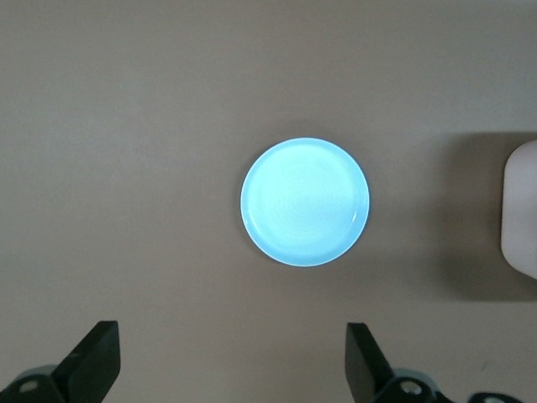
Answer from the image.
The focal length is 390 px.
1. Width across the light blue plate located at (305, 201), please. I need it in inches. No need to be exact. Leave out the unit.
7
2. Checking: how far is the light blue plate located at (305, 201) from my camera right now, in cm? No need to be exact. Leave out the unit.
57
